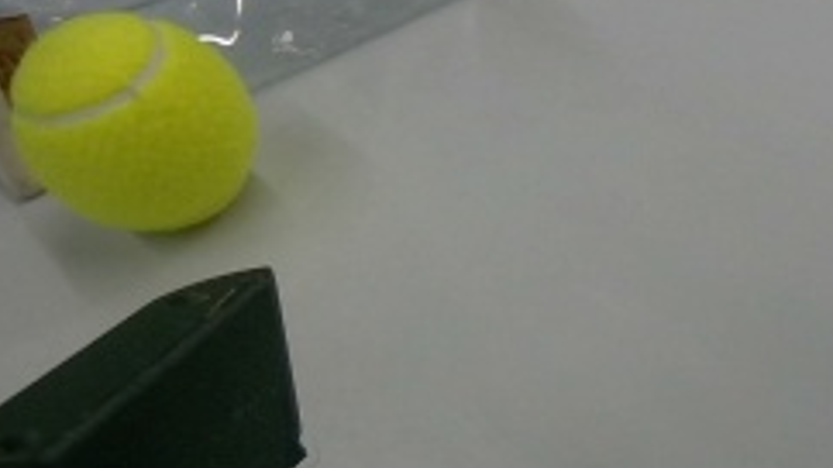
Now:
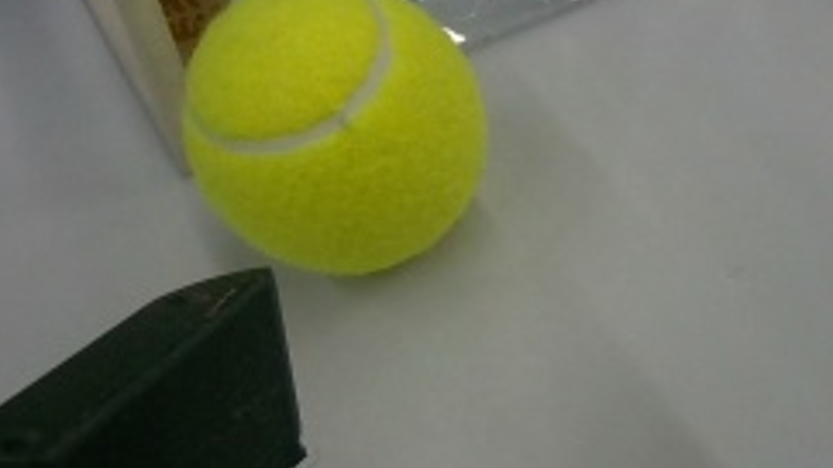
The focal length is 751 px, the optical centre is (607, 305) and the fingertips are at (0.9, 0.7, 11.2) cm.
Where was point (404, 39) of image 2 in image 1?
[176, 41]
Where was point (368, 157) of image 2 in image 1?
[155, 116]
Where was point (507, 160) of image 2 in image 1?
[284, 152]
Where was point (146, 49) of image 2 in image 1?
out of view
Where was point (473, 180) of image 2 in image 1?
[248, 146]
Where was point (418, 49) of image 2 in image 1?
[187, 48]
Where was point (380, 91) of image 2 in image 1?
[160, 73]
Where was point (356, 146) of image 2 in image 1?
[145, 108]
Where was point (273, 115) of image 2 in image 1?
[80, 92]
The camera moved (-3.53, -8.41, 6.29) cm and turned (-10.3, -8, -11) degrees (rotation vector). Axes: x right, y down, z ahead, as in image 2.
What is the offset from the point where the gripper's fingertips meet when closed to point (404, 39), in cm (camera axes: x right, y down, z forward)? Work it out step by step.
In image 1: (176, 41)
Lens distortion: small
With the camera's turn undone = (176, 41) rotated by (10.3, 8, 11) degrees = (345, -171)
Disparity in y = -171 − 39 = -210 px
Pixels from centre = -171 − 305 = -476 px
Depth = (focal length × move down − pixels from centre × move ahead) ÷ disparity = (751 × (-8.41) − (-476) × 6.29) ÷ (-210) = (-6315.91 − (-2994.04)) ÷ (-210) = -3321.87 ÷ (-210) = 15.8 cm
Right of the camera = (x − centre x) × depth ÷ focal length = (404 − 607) × 15.8 ÷ 751 = -4.3 cm
Down from the camera = (y − centre y) × depth ÷ focal length = (39 − 305) × 15.8 ÷ 751 = -5.6 cm
From the fingertips = (right, down, depth) − fingertips = (-4.3, -5.6, 15.8) − (0.9, 0.7, 11.2) = (-5.2, -6.3, 4.6) cm
Between the fingers? no
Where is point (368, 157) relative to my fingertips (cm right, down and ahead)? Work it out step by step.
In image 1: (155, 116)
Lens distortion: small
With the camera's turn undone = (155, 116) rotated by (10.3, 8, 11) degrees = (317, -92)
Disparity in y = -92 − 157 = -249 px
Pixels from centre = -92 − 305 = -397 px
Depth = (focal length × move down − pixels from centre × move ahead) ÷ disparity = (751 × (-8.41) − (-397) × 6.29) ÷ (-249) = (-6315.91 − (-2497.13)) ÷ (-249) = -3818.78 ÷ (-249) = 15.3 cm
Right of the camera = (x − centre x) × depth ÷ focal length = (368 − 607) × 15.3 ÷ 751 = -4.9 cm
Down from the camera = (y − centre y) × depth ÷ focal length = (157 − 305) × 15.3 ÷ 751 = -3.0 cm
From the fingertips = (right, down, depth) − fingertips = (-4.9, -3.0, 15.3) − (0.9, 0.7, 11.2) = (-5.8, -3.7, 4.1) cm
Between the fingers? no
